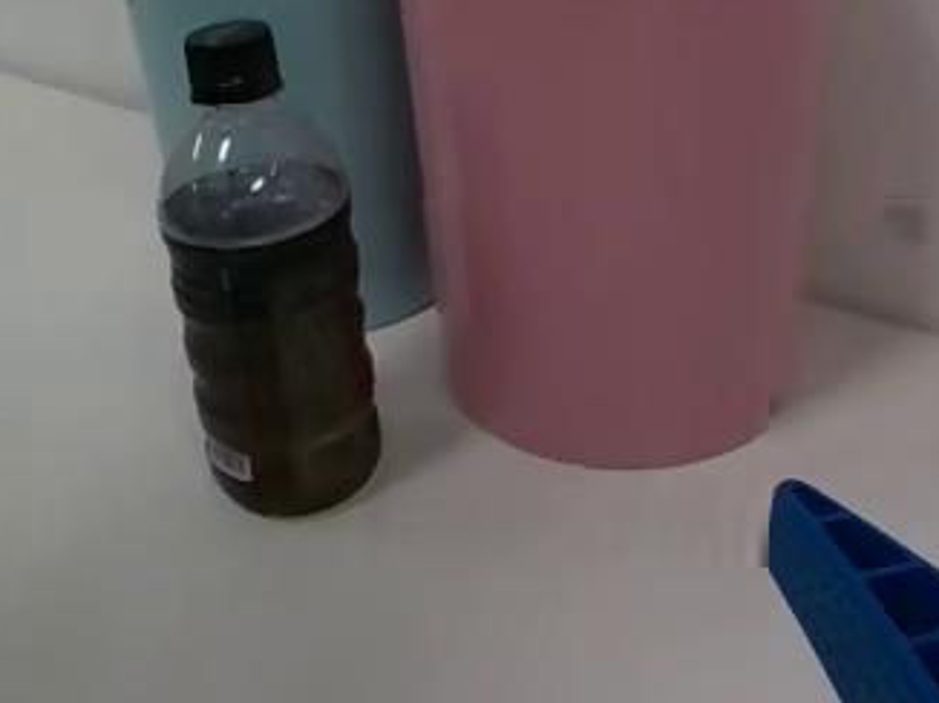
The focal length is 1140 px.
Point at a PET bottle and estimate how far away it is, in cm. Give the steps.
Pixel: (269, 286)
Endpoints: (219, 23), (312, 513)
Span in pixels = √((312 − 219)² + (513 − 23)²) = 499 px
Physical span ≈ 18.5 cm
Depth = focal length × physical span / span in pixels = 1140 × 18.5 / 499 = 42.3 cm
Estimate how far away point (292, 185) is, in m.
0.386
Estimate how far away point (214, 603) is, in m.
0.396
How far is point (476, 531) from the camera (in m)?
0.412
